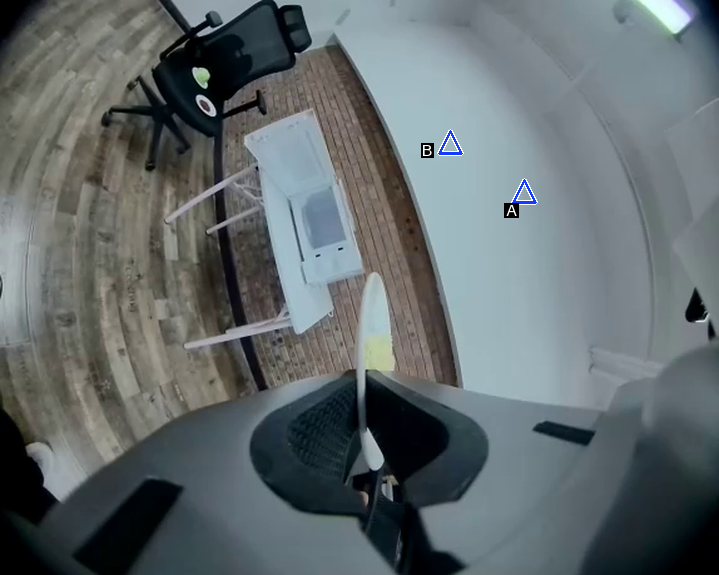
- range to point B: 101.4 centimeters.
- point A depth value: 98.5 centimeters.
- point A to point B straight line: 63.2 centimeters.
